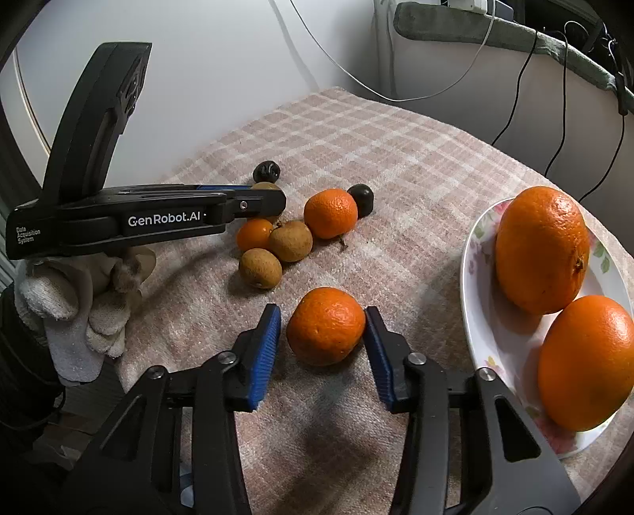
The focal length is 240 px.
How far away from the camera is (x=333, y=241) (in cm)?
16.9

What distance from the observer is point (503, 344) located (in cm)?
10.0

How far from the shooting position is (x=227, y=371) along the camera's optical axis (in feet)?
0.228

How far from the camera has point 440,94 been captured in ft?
1.176

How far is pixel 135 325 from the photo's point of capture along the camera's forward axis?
14.1 centimetres

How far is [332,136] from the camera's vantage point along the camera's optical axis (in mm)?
267

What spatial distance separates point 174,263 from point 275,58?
34.4cm

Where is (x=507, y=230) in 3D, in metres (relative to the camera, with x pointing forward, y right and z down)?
(0.102, 0.102, -0.011)

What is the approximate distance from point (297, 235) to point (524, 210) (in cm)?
13.4

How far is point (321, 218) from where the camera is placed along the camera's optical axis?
15.6 cm

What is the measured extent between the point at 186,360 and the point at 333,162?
213mm

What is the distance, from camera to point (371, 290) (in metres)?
0.142

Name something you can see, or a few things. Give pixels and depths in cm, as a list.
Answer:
- tangerine [326,326]: 9.7 cm
- floral plate [482,277]: 11.2 cm

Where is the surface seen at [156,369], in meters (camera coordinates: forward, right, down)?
(0.063, -0.056, 0.041)

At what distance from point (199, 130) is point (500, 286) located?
15.59 inches

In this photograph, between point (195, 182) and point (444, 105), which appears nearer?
point (195, 182)

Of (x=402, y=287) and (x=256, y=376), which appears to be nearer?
(x=256, y=376)

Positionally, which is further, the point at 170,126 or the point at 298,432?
the point at 170,126
